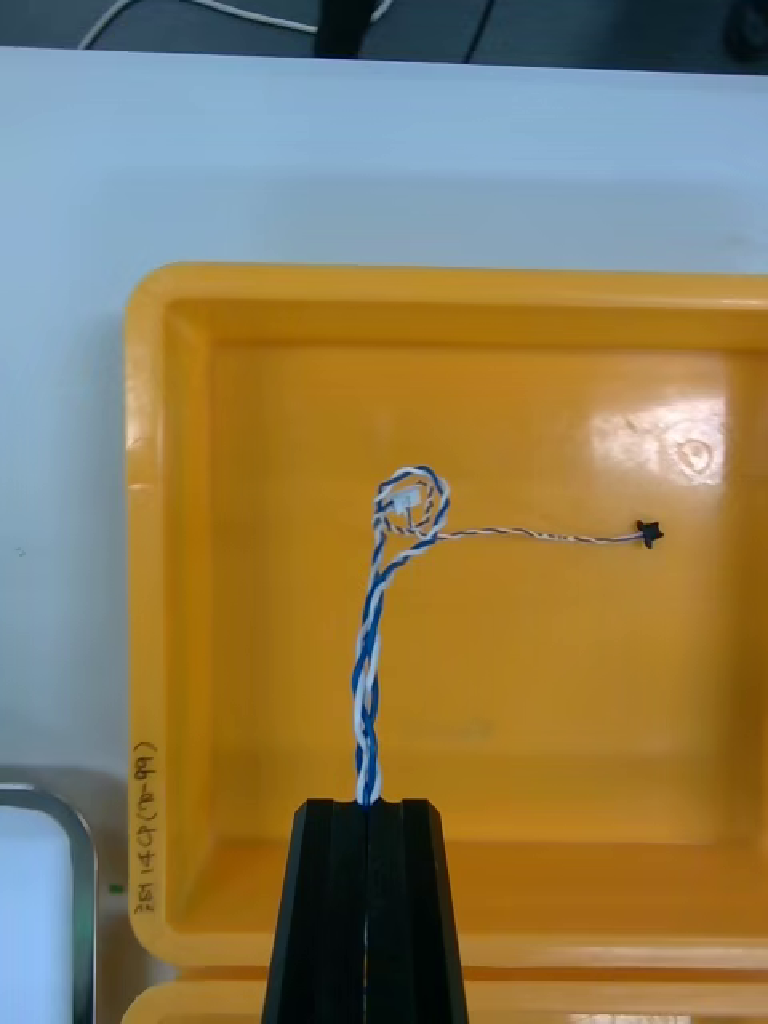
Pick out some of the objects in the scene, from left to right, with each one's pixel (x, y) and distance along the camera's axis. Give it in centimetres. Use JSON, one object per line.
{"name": "yellow plastic tray", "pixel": [184, 1002], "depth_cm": 27.6}
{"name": "yellow plastic tray", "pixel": [584, 727], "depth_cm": 34.0}

